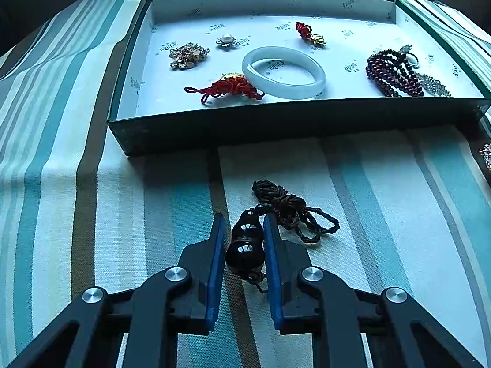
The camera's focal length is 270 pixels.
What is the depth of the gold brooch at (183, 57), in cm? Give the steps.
Actual size ≈ 3.6 cm
Edge pixels: (170, 62), (208, 49)
Size in pixels = √((208 - 170)² + (62 - 49)²) = 40 px
Distance from the camera = focal length · actual size / size in pixels = 270 · 3.6 / 40 = 24.3 cm
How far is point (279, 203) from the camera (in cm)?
14.8
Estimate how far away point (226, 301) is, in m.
0.123
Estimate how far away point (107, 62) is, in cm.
23.9
